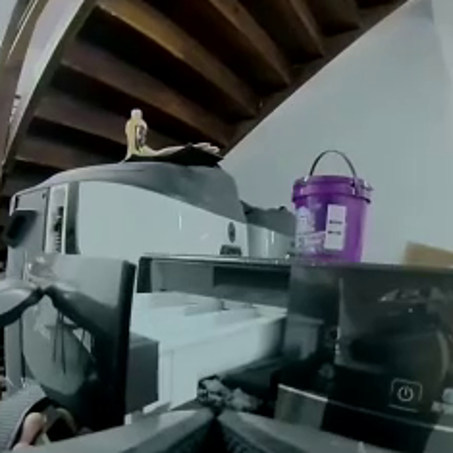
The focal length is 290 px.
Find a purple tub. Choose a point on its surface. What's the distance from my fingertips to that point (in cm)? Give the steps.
Where the fingertips would meet: pixel (201, 406), depth ≈ 10.7 cm
Purple tub: pixel (332, 203), depth ≈ 52.5 cm
Ahead = object depth - fingertip depth = 52.5 - 10.7 = 41.8 cm
Right of the fingertips ≈ 22.0 cm
Down from the fingertips ≈ -17.7 cm
Distance = sqrt(ahead^2 + right^2 + down^2) = sqrt(41.8^2 + 22.0^2 + (-17.7)^2) = 50.4 cm
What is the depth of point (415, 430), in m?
0.144
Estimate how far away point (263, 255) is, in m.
1.199
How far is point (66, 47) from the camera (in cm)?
89.7
